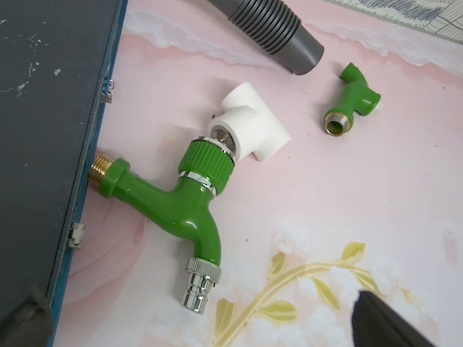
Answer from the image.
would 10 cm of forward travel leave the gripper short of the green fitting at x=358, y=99 yes
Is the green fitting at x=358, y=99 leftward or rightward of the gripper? Right, as far as I can tell.
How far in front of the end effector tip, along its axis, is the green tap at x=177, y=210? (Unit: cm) 10.8 cm in the pointing direction.
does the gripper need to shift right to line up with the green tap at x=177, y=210 no
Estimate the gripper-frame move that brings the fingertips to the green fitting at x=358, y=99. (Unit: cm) Go 16.9 cm to the right, 3.5 cm down and 25.6 cm forward.
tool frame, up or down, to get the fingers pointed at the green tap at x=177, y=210 In the gripper frame, the vertical direction toward the green tap at x=177, y=210 is down.
